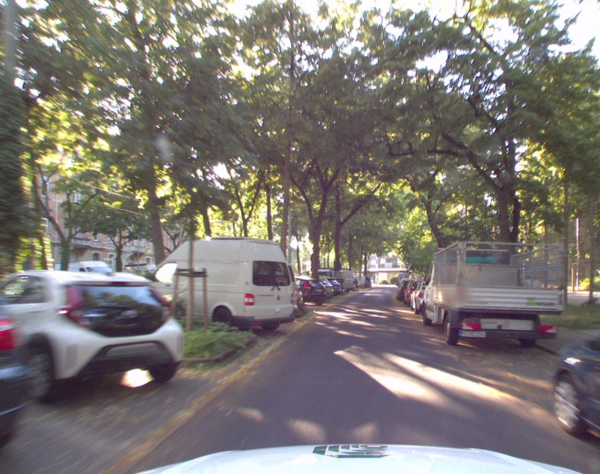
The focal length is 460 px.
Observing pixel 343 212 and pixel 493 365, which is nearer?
pixel 493 365

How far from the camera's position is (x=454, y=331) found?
9.83 meters

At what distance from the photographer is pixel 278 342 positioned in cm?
1052

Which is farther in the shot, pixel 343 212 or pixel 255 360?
pixel 343 212

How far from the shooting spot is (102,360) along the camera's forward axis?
556 centimetres

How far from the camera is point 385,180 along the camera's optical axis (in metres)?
30.8

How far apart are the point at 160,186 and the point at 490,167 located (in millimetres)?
14063

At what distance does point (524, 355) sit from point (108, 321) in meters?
7.67

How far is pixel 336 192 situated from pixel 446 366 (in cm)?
3223

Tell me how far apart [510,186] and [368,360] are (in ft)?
46.8

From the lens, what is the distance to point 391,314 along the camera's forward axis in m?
18.4

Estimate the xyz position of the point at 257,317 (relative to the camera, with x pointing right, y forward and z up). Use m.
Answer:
(-0.99, 11.34, -1.98)

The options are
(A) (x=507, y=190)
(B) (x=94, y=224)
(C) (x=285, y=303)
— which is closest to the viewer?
(C) (x=285, y=303)

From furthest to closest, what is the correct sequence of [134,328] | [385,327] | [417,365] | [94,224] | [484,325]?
1. [94,224]
2. [385,327]
3. [484,325]
4. [417,365]
5. [134,328]

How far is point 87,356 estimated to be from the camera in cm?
538

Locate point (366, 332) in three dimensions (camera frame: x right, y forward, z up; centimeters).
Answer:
(188, 1232, -259)

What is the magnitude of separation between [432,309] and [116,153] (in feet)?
28.1

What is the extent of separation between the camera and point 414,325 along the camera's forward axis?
548 inches

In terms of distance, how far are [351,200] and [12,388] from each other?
39.7m

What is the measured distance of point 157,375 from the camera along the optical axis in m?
6.49

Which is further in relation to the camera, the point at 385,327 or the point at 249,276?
the point at 385,327

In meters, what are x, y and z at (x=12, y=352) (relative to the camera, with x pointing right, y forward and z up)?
(-2.27, 3.85, -0.92)

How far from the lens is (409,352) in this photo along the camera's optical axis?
8.79 metres
